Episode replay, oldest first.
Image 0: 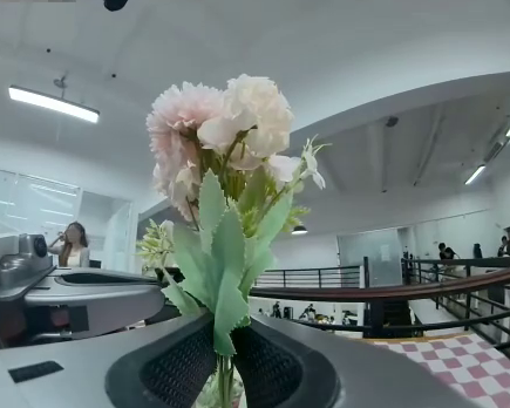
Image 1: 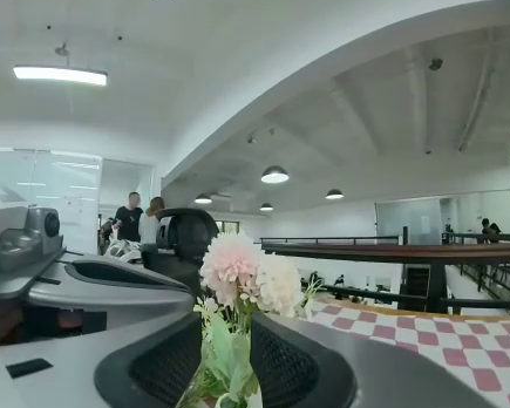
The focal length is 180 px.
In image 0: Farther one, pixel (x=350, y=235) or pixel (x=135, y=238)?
pixel (x=350, y=235)
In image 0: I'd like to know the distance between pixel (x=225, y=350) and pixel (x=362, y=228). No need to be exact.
23 feet
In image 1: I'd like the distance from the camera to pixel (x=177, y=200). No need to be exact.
17 feet
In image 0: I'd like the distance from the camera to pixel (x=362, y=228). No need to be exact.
19 feet
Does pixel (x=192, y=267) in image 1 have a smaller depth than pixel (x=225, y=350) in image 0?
nope
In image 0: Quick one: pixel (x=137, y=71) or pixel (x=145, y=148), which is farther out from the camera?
pixel (x=145, y=148)
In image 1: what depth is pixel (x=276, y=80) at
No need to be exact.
4 feet
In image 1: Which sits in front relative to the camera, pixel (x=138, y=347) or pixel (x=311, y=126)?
pixel (x=138, y=347)
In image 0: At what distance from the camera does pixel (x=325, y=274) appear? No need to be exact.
21 feet
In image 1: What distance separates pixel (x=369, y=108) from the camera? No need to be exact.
11 feet
